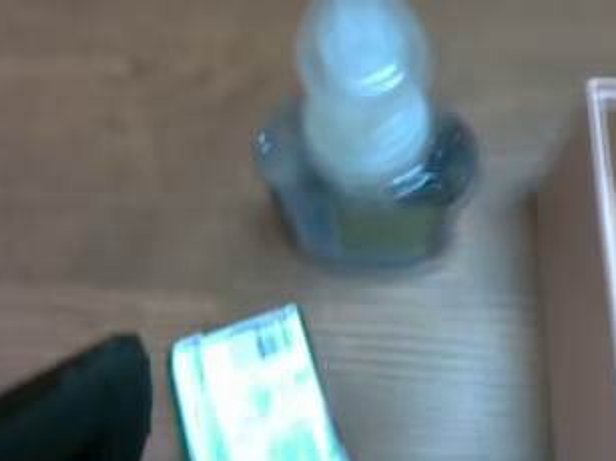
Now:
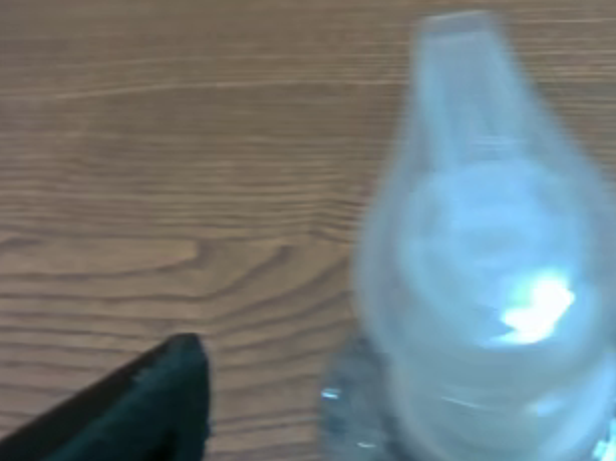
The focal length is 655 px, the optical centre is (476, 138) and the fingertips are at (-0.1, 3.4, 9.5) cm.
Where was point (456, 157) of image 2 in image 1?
[345, 3]
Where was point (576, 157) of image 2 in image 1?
[403, 7]
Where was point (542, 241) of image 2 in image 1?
[386, 46]
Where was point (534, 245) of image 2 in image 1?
[382, 48]
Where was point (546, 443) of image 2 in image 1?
[388, 143]
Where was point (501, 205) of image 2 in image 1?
[367, 28]
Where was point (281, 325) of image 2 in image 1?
[202, 126]
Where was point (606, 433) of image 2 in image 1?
[419, 156]
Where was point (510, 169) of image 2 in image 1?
[372, 11]
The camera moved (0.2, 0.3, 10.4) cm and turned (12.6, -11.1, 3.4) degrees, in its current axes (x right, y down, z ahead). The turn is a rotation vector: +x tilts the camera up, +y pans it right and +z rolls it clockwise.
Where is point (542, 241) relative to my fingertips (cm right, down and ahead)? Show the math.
Same point in image 1: (386, 46)
Lens distortion: too large to triangulate
Depth ≈ 7.6 cm
Right of the camera = (x - centre x) * depth / focal length = (542 - 476) * 7.6 / 655 = 0.8 cm
Down from the camera = (y - centre y) * depth / focal length = (241 - 138) * 7.6 / 655 = 1.2 cm
Offset = (right, down, depth) - fingertips = (0.8, 1.2, 7.6) - (-0.1, 3.4, 9.5) = (0.9, -2.2, -1.9) cm
Between the fingers? no
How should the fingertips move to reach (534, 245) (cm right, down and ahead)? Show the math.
Same point in image 1: (382, 48)
Lens distortion: small
Without the rotation = (382, 48) rotated by (-12.6, 11.1, -3.4) degrees = (509, 195)
Shift in y = 195 - 245 = -50 px
Pixels from centre = 195 - 138 = 57 px
Depth = (focal length * move down - pixels from centre * move ahead) / shift = (655 * 0.3 - 57 * 10.4) / (-50) = (196.5 - 592.8) / (-50) = -396.3 / (-50) = 7.9 cm
Right of the camera = (x - centre x) * depth / focal length = (534 - 476) * 7.9 / 655 = 0.7 cm
Down from the camera = (y - centre y) * depth / focal length = (245 - 138) * 7.9 / 655 = 1.3 cm
Offset = (right, down, depth) - fingertips = (0.7, 1.3, 7.9) - (-0.1, 3.4, 9.5) = (0.8, -2.1, -1.6) cm
Between the fingers? no
